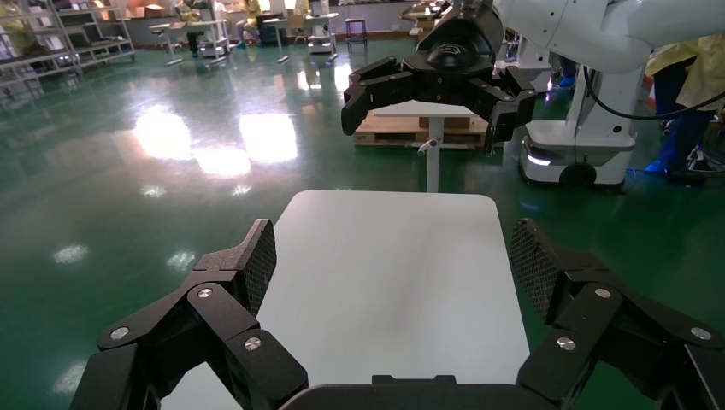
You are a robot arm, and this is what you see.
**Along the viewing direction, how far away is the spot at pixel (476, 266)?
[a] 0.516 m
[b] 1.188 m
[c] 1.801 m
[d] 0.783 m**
[d] 0.783 m

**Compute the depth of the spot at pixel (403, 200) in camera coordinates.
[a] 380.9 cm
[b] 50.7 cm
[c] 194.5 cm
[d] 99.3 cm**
[d] 99.3 cm

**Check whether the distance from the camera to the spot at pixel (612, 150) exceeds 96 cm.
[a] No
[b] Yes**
[b] Yes

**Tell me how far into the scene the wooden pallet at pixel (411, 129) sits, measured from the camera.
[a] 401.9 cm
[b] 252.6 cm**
[b] 252.6 cm

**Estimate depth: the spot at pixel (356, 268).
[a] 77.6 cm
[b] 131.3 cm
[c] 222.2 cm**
[a] 77.6 cm

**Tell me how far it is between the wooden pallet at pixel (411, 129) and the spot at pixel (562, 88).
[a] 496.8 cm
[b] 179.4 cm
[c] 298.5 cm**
[b] 179.4 cm

